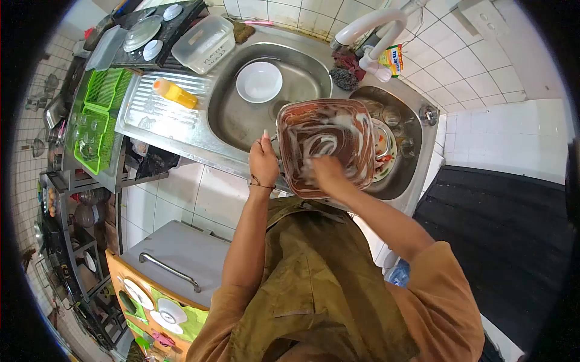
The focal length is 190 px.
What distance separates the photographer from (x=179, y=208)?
50.96 inches

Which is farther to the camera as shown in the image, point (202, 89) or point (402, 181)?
point (402, 181)

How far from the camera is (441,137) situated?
4.592 feet

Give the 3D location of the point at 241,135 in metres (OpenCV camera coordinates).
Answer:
(-0.191, -0.173, 0.620)

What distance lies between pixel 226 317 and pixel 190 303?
53.7 centimetres

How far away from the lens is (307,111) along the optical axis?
1.593 ft

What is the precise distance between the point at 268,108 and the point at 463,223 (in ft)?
4.914

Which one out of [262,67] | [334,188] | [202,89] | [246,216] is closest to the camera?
[246,216]

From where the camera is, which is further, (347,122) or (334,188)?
(347,122)

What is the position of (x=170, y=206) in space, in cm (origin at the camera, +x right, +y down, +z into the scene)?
(-103.9, 17.9, 128.6)

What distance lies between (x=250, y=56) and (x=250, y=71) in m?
0.060

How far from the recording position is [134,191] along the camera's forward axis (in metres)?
1.228

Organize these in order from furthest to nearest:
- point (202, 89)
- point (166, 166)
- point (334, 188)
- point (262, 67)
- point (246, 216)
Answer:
point (166, 166), point (262, 67), point (202, 89), point (334, 188), point (246, 216)

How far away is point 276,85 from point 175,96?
341 mm

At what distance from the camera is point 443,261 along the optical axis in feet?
0.706

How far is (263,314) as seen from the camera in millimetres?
229

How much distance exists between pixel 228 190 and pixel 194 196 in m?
0.297

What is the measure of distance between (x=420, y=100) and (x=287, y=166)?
55.1 centimetres

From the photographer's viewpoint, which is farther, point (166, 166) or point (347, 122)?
point (166, 166)

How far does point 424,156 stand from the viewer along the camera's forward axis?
564 millimetres

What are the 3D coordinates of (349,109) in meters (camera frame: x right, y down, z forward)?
(0.152, -0.214, 0.484)

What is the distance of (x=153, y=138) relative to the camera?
18.27 inches

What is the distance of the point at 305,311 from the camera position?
0.220 meters
